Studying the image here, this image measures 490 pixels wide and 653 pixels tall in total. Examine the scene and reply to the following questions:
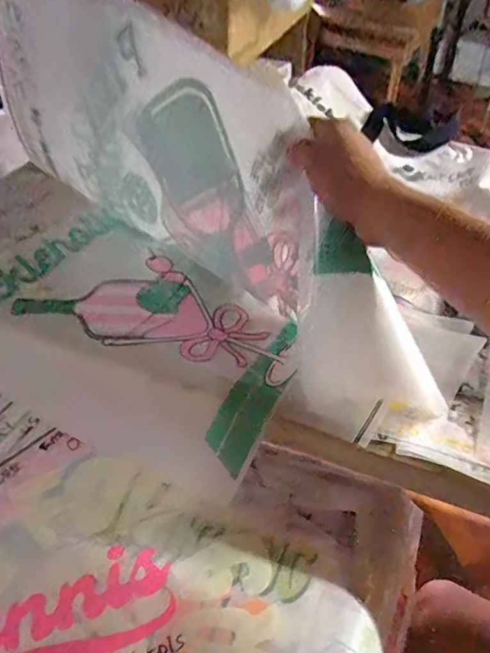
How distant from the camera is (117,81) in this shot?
0.580 metres

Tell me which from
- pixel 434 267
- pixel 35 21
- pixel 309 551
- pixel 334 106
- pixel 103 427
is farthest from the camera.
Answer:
pixel 334 106

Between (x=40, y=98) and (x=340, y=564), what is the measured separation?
601 millimetres

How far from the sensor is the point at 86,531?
18.99 inches

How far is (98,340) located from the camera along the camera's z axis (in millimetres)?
553

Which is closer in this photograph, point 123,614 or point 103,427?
point 123,614

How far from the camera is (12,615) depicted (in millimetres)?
420

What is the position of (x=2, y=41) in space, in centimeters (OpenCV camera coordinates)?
(-24.5, -27.5, 66.5)

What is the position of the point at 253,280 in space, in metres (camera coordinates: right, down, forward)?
(0.012, -0.038, 0.559)

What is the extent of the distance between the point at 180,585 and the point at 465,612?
15.23 inches

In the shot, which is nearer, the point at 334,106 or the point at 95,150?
the point at 95,150

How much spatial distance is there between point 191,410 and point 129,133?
0.287 metres

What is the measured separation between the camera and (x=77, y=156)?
0.672m

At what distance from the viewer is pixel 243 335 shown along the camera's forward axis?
0.565 metres

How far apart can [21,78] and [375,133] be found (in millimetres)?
513

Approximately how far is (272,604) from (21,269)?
0.473 metres

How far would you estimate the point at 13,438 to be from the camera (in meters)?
0.588

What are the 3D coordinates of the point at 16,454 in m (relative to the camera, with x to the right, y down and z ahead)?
(-0.254, 0.152, 0.572)

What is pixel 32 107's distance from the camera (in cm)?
68.2

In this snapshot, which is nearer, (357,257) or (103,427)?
(357,257)

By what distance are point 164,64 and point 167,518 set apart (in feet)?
1.394

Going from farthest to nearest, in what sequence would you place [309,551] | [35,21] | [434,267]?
[35,21] → [309,551] → [434,267]

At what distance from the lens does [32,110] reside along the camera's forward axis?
68.4cm
